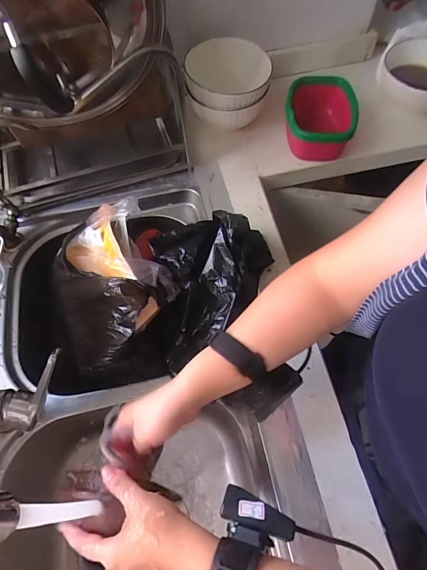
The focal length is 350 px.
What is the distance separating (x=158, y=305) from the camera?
1.461 feet

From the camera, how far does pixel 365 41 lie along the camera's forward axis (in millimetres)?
728

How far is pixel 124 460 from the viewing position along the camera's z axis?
0.372 metres

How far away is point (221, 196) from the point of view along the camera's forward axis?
63.0 cm

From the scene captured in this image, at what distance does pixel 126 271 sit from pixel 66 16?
0.335 metres

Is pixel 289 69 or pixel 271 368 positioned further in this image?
pixel 289 69

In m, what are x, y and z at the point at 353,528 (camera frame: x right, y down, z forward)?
(0.165, 0.287, 0.410)

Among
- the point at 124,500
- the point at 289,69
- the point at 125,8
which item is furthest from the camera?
the point at 289,69

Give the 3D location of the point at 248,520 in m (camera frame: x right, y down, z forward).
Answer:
(0.032, 0.217, 0.320)

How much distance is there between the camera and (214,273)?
476mm

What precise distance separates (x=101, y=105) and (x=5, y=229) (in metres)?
0.262

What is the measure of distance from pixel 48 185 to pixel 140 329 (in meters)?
0.324

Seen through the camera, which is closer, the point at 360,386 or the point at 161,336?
the point at 360,386

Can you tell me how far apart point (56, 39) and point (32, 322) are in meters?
0.507

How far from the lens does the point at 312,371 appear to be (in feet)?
1.613

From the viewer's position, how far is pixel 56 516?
0.273 metres

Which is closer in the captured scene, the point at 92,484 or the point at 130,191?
the point at 92,484

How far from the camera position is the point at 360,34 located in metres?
0.716

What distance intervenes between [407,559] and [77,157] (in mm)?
766

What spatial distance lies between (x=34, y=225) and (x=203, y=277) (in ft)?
1.152

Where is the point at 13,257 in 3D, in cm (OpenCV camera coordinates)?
(-35.0, -4.8, 61.0)

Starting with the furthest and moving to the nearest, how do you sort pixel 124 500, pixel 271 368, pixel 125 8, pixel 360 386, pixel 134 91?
pixel 134 91 → pixel 125 8 → pixel 360 386 → pixel 271 368 → pixel 124 500

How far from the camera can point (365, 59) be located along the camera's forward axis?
29.84 inches
